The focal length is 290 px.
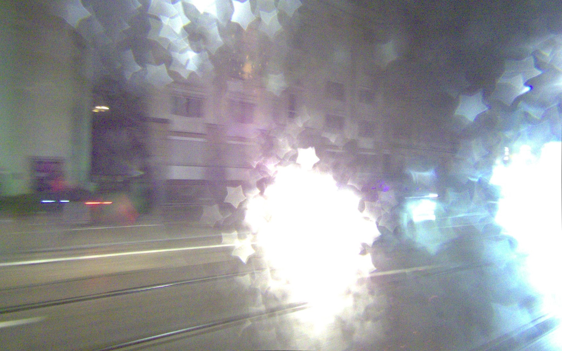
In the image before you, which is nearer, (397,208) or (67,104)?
(397,208)

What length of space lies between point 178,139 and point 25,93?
1101 cm

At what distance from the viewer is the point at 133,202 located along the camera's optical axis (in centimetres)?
2245

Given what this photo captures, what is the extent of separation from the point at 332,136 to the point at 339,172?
9.92 feet

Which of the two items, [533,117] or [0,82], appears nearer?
[0,82]

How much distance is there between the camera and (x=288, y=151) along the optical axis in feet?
75.1

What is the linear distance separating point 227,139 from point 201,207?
7.80 m

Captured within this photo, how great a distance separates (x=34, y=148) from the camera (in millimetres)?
19449

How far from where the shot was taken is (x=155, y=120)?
57.7 ft

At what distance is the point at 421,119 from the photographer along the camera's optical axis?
1198 inches

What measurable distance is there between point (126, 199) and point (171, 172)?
19.8ft

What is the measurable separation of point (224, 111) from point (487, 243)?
16698 millimetres

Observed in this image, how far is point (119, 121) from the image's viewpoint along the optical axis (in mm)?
32300

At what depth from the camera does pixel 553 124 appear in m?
24.2

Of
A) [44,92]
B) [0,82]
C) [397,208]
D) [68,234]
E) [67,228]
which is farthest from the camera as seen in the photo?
[44,92]

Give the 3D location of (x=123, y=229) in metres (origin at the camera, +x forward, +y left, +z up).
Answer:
(8.66, 4.81, -1.51)

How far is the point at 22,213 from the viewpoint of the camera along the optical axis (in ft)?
39.8

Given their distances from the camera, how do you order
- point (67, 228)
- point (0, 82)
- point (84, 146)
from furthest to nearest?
point (84, 146) > point (0, 82) > point (67, 228)

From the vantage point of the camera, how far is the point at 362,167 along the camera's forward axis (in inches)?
1025

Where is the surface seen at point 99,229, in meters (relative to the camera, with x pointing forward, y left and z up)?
(8.71, 5.57, -1.50)

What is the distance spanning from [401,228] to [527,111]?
2295cm

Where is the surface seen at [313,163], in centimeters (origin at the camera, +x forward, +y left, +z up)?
(2341, -249, 110)

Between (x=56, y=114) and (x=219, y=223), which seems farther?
(x=56, y=114)
